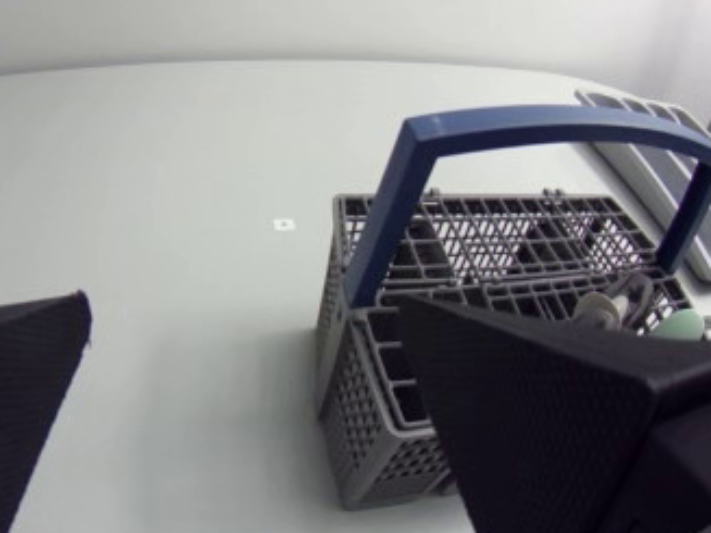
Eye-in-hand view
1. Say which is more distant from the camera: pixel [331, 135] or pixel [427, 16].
pixel [427, 16]
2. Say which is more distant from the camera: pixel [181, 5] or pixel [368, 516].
pixel [181, 5]
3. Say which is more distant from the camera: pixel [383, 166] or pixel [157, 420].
pixel [383, 166]
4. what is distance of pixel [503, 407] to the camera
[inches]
3.1 inches
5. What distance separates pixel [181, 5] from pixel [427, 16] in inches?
15.4 inches
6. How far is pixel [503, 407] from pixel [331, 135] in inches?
19.9 inches
